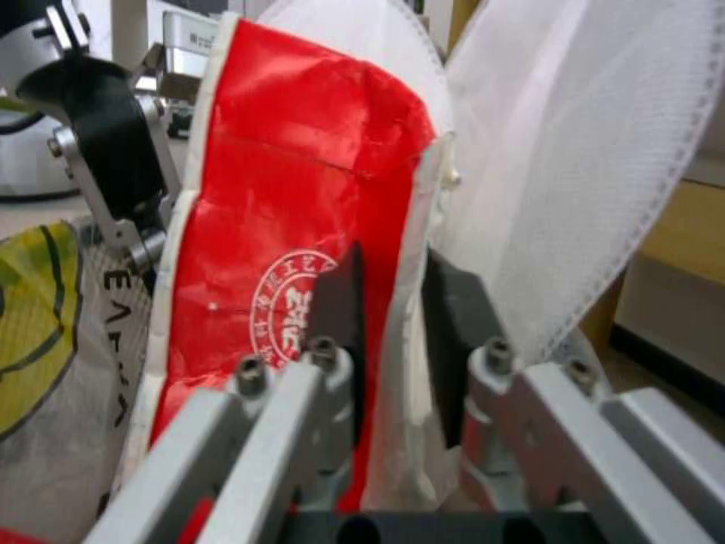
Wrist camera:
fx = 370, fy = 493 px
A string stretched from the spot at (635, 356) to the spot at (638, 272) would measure 17.1 cm.
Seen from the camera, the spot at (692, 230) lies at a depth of 65.8 cm.
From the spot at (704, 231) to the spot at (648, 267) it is 36.6 cm.
